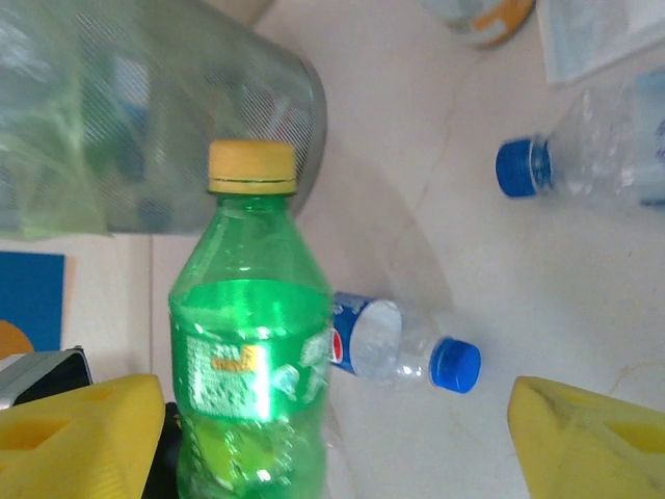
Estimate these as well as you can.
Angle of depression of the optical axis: 41°
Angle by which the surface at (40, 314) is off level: 88°
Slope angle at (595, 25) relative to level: 2°
